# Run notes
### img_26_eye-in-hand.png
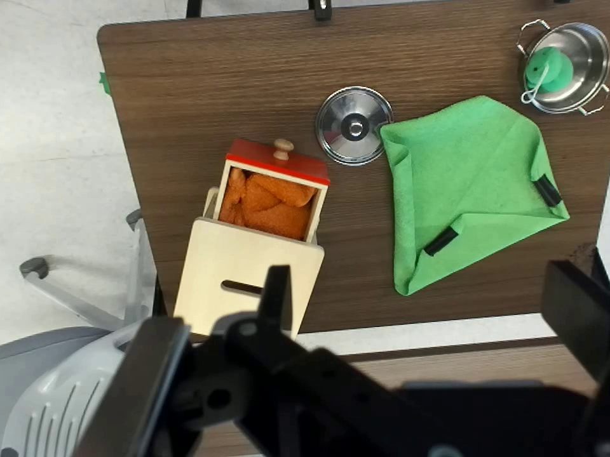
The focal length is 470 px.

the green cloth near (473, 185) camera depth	602 mm.
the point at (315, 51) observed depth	540 mm.
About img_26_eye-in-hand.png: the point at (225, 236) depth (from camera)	536 mm.
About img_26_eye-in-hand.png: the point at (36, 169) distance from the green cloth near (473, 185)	1160 mm.
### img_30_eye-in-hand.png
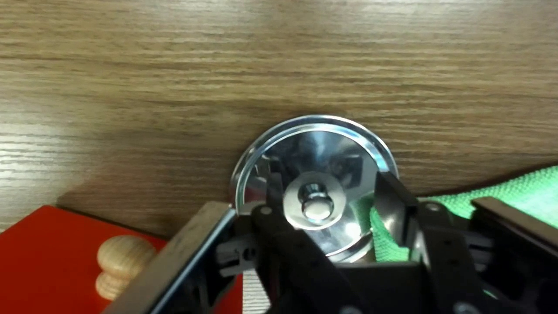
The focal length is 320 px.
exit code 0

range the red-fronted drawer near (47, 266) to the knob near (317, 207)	127 mm.
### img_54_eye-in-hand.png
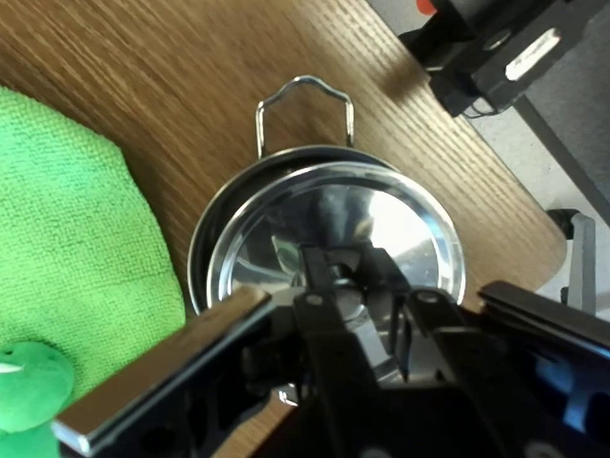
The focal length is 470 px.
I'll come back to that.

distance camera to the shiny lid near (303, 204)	169 mm.
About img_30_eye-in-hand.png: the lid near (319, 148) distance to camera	170 mm.
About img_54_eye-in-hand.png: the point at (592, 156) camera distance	217 mm.
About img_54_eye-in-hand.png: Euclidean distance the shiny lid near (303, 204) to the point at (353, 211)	19 mm.
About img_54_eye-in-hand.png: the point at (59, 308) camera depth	206 mm.
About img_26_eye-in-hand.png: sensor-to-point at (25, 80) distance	1198 mm.
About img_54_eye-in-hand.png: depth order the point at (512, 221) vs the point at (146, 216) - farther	The point at (512, 221).
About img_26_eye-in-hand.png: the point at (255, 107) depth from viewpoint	570 mm.
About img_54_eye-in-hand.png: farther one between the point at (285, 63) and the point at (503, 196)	The point at (503, 196).
